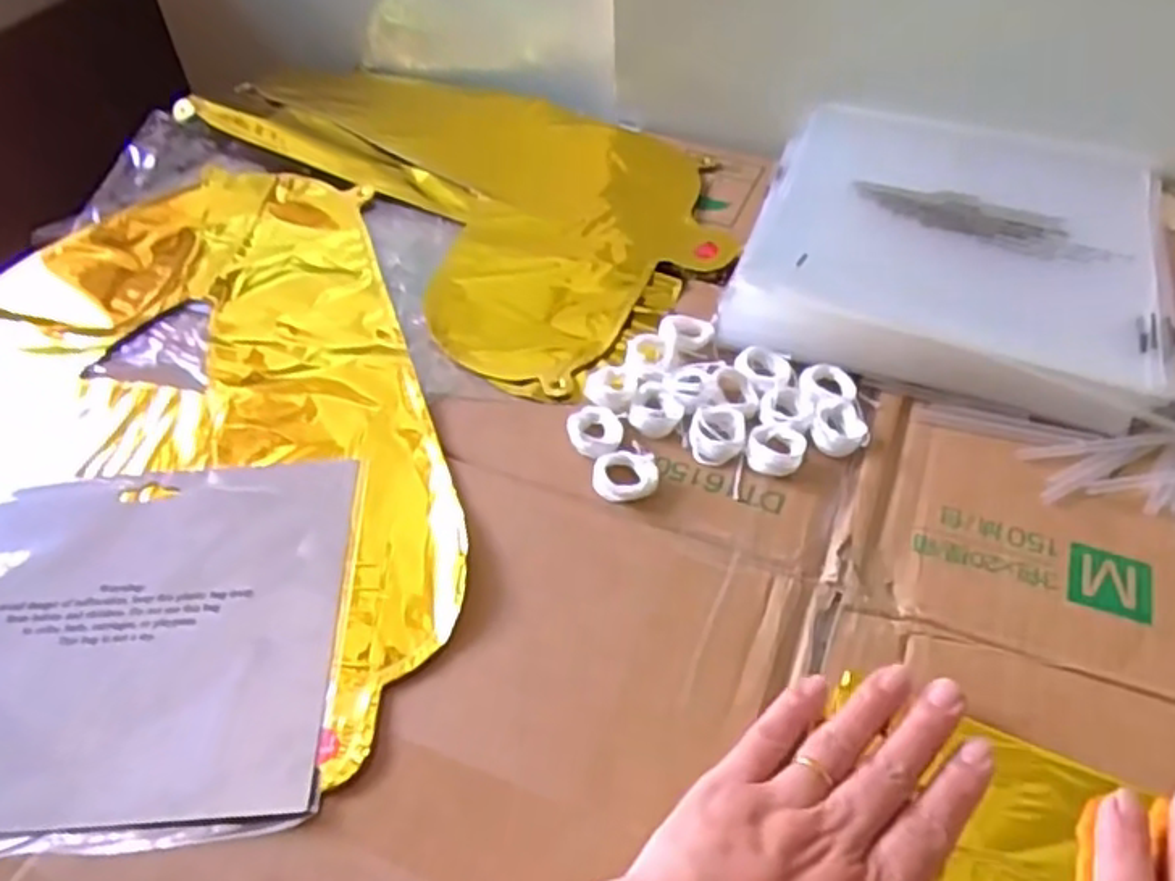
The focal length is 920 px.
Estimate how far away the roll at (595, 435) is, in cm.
44.8
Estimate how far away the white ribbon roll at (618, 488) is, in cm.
43.0
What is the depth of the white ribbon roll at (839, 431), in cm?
45.1
